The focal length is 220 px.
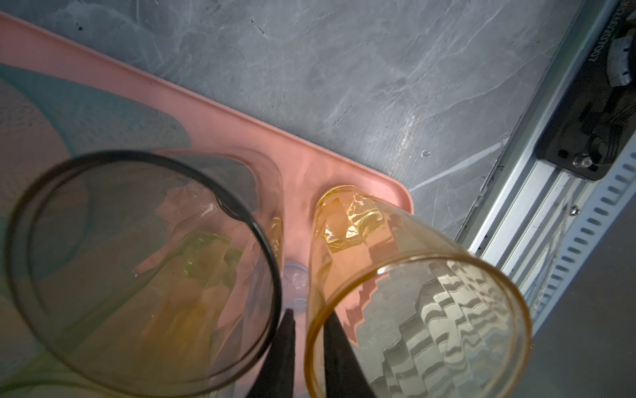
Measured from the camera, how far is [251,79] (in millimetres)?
185

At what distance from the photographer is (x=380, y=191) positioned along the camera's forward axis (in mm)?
210

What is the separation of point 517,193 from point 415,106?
0.14m

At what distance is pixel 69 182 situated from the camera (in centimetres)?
6.5

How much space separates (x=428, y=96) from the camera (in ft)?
0.64

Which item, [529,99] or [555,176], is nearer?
[529,99]

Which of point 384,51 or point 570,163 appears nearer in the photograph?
point 384,51

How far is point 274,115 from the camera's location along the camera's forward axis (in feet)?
0.63

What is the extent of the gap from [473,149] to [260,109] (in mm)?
198

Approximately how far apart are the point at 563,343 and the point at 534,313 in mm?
66

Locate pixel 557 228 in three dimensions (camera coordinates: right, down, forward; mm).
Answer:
(257, 32, 232)

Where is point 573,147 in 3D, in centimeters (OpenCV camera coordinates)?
(23.9, -4.1, 20.2)

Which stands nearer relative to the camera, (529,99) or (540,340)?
(529,99)

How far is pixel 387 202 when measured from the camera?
0.691ft

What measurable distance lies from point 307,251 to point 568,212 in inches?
10.59

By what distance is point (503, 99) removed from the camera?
0.20 m

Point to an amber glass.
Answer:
[413,293]

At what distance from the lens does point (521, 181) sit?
22.0cm
